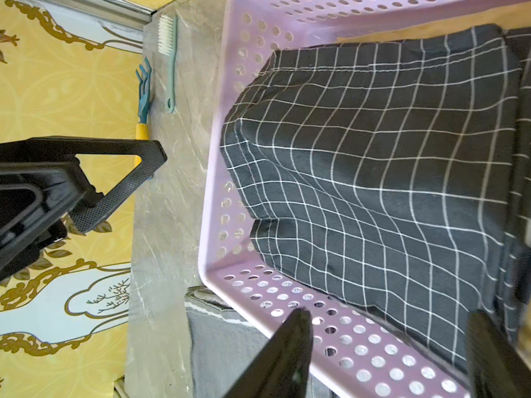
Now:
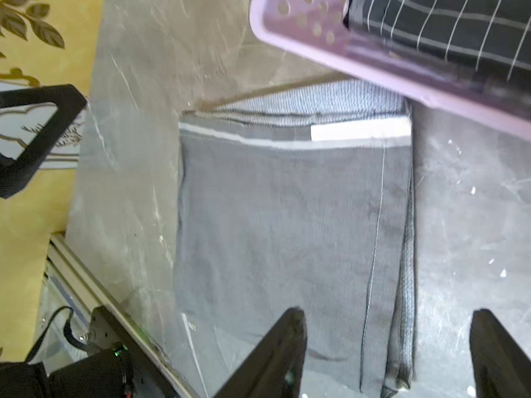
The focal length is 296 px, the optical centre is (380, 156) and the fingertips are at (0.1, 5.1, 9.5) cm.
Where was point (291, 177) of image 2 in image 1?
[258, 345]
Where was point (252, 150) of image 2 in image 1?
[231, 324]
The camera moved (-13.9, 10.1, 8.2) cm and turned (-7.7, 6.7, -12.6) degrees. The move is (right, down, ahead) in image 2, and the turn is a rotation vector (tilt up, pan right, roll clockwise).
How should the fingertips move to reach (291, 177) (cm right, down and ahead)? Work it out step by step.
In image 1: (258, 345)
Lens distortion: small
Corrected for the turn = (258, 345) rotated by (7.7, -6.7, 12.6) degrees = (191, 269)
Shift in x = 191 - 291 = -100 px
Pixels from centre = 191 - 380 = -189 px
Depth = (focal length × move right - pixels from centre × move ahead) / shift = (296 × (-13.9) - (-189) × 8.2) / (-100) = (-4114.4 - (-1549.8)) / (-100) = -2564.6 / (-100) = 25.6 cm
Right of the camera = (x - centre x) × depth / focal length = (291 - 380) × 25.6 / 296 = -7.7 cm
Down from the camera = (y - centre y) × depth / focal length = (177 - 156) × 25.6 / 296 = 1.8 cm
Offset = (right, down, depth) - fingertips = (-7.7, 1.8, 25.6) - (0.1, 5.1, 9.5) = (-7.8, -3.3, 16.1) cm
Between the fingers? no
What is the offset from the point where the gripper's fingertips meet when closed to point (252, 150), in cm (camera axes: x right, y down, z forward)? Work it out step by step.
In image 1: (231, 324)
Lens distortion: small, but non-square pixels can throw off triangulation
Estimated depth ≈ 26.7 cm
Right of the camera = (x - centre x) × depth / focal length = (252 - 380) × 26.7 / 296 = -11.5 cm
Down from the camera = (y - centre y) × depth / focal length = (150 - 156) × 26.7 / 296 = -0.5 cm
Offset = (right, down, depth) - fingertips = (-11.5, -0.5, 26.7) - (0.1, 5.1, 9.5) = (-11.6, -5.6, 17.2) cm
Between the fingers? no
